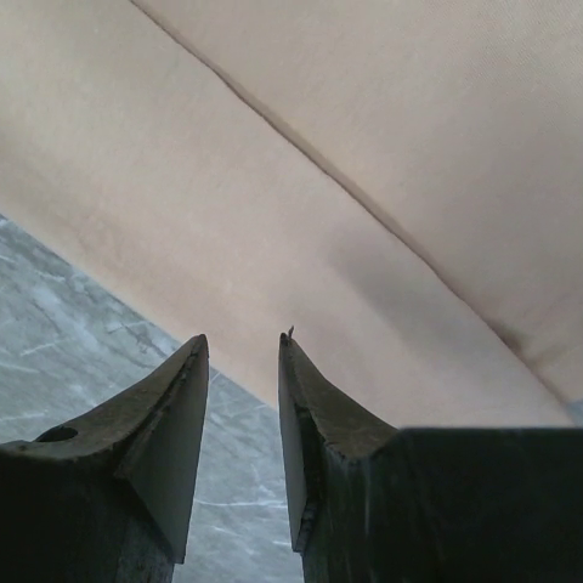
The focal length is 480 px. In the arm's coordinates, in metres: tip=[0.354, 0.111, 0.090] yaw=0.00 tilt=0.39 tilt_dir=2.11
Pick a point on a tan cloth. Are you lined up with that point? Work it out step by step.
Tan cloth: at (69, 112)
Spot straight below the gripper: (284, 242)
Offset right in the picture ≈ -0.094 m
Offset up in the picture ≈ 0.054 m
Picture right, in the arm's axes = (cos(yaw), sin(yaw)) = (cos(0.00), sin(0.00)) = (1.000, 0.000)
Picture up, in the arm's axes = (-sin(yaw), cos(yaw)) = (0.000, 1.000)
Move = offset right × picture right + offset up × picture up = -0.094 × (1.000, 0.000) + 0.054 × (0.000, 1.000) = (-0.094, 0.054) m
Target = tip + move = (0.354, 0.111) + (-0.094, 0.054) = (0.260, 0.165) m
Length of the move = √((-0.094)² + 0.054²) = 0.108 m
Lined up (within 0.02 m)? 0.108 ≥ 0.02, so no
